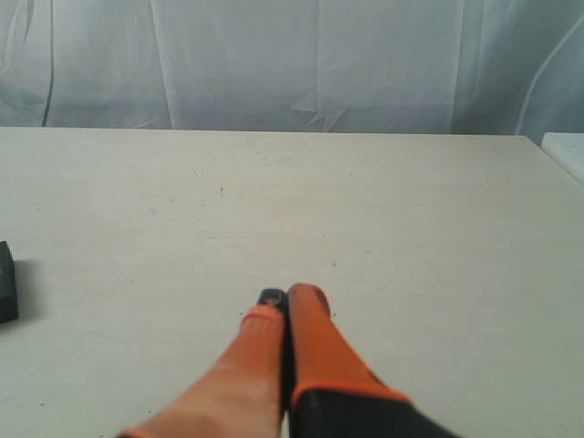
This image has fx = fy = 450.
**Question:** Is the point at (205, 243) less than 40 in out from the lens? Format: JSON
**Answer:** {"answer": true}

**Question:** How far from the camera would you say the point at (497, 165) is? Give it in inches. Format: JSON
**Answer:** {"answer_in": 24.2}

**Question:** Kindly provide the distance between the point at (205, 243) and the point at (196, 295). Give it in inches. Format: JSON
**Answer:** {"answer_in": 3.0}

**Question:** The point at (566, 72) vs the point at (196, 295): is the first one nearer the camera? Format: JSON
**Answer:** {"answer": false}

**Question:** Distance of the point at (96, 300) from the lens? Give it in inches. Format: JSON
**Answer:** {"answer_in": 15.1}

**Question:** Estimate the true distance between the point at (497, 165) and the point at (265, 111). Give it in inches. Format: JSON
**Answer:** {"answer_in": 14.6}

